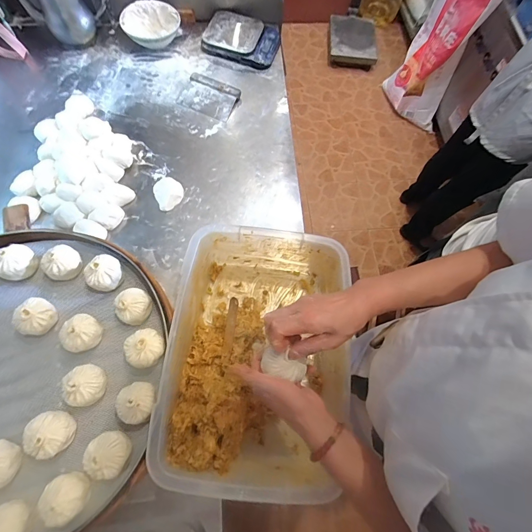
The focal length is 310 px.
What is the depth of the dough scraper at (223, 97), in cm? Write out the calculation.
Edge pixels: (189, 78), (240, 99)
Real size ≈ 14.6 cm
Apparent size = √((240 - 189)² + (99 - 78)²) = 55 px
Depth = focal length · real size / apparent size = 310 · 14.6 / 55 = 82.3 cm
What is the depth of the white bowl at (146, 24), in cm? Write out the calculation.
Edge pixels: (118, 21), (181, 21)
Real size ≈ 17.5 cm
Apparent size = 181 - 118 = 63 px
Depth = focal length · real size / apparent size = 310 · 17.5 / 63 = 86.1 cm
